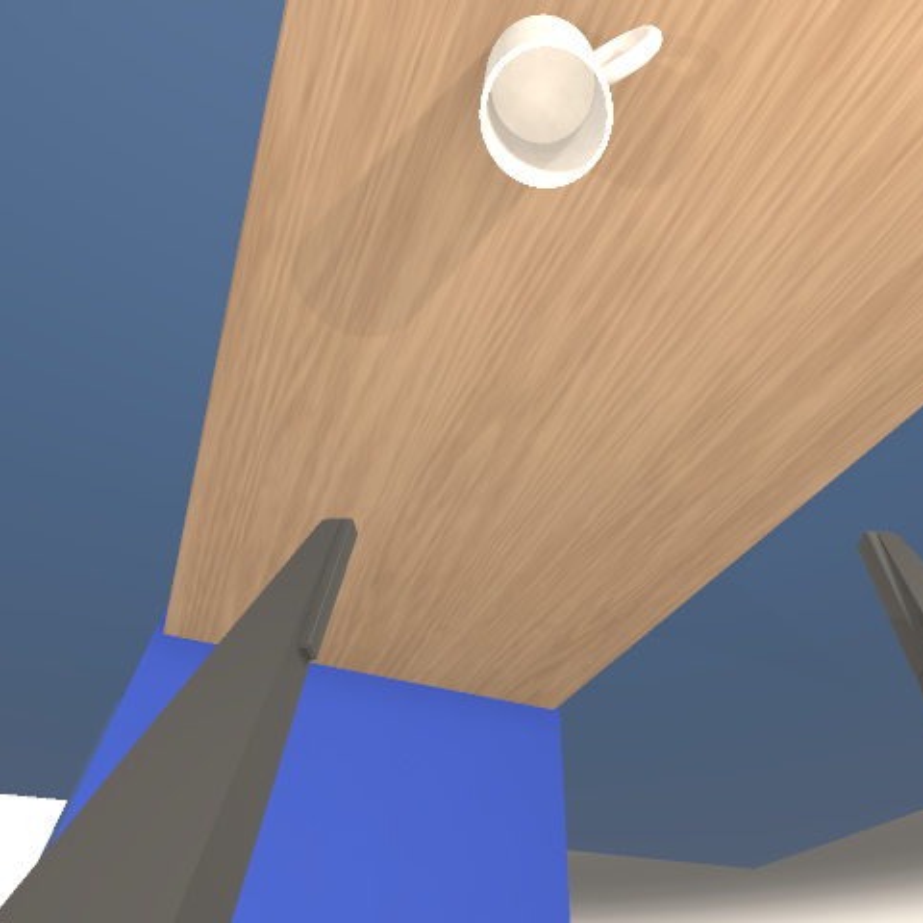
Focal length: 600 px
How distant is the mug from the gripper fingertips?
I'd put it at 374 millimetres.
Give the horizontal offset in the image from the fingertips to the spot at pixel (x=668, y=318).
Close to 81 millimetres to the right.
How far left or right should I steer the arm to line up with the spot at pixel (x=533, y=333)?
For the spot at pixel (x=533, y=333): 33 millimetres to the left.
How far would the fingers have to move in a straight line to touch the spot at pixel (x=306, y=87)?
It measures 407 millimetres.
